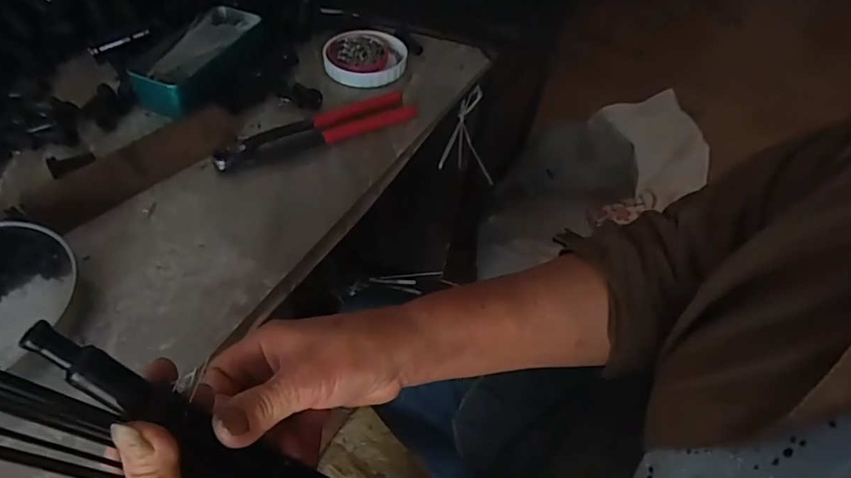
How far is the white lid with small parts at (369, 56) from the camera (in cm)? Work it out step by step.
Opposite edges: (321, 57), (408, 57)
True size ≈ 9.3 cm
Size in the image = 408 - 321 = 87 px
Focal length ≈ 510 px
Depth = focal length × true size / size in the image = 510 × 9.3 / 87 = 54.5 cm
